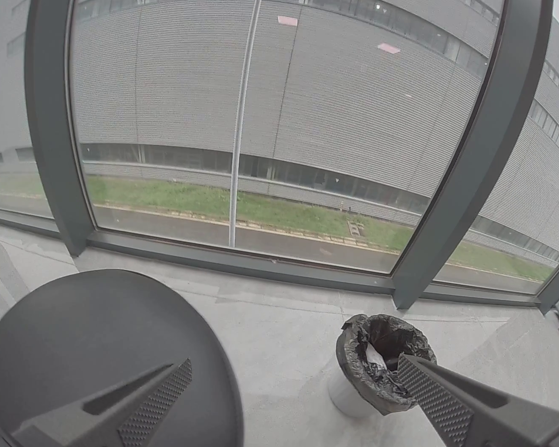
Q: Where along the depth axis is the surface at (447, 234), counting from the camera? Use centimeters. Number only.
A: 62.4
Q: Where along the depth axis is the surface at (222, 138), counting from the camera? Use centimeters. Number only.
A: 68.1
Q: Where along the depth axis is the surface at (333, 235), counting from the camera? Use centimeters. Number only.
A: 84.6
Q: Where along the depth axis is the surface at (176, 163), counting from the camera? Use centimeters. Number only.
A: 72.9
